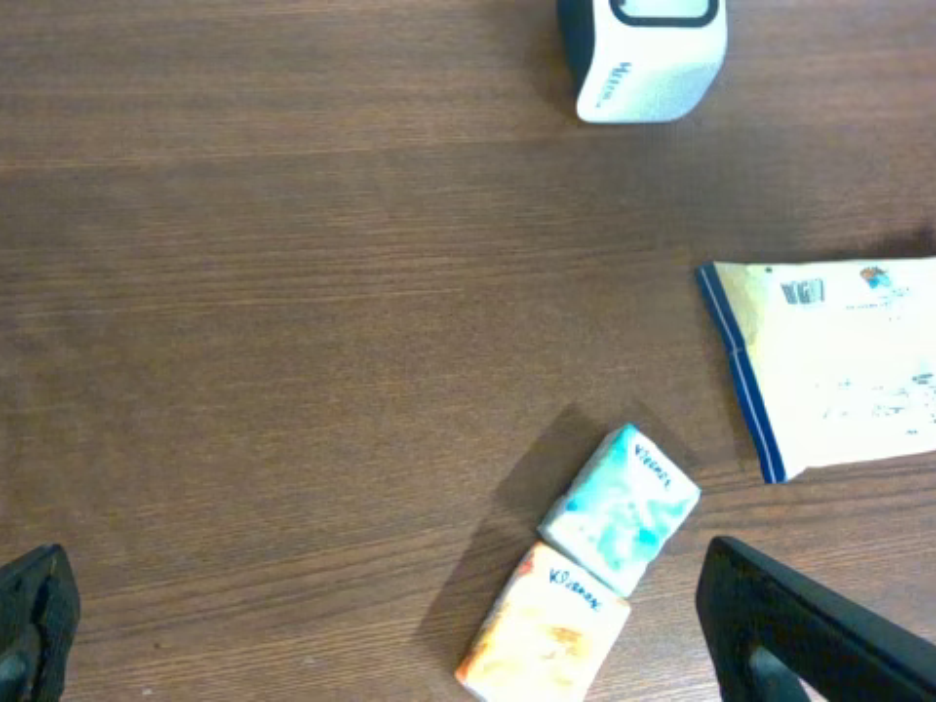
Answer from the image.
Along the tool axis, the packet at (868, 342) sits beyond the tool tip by 27.4cm.
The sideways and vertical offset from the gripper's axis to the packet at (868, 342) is 28.8cm to the right and 8.9cm down.
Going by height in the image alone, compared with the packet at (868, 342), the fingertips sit lower.
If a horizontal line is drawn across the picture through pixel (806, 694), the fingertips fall above it.
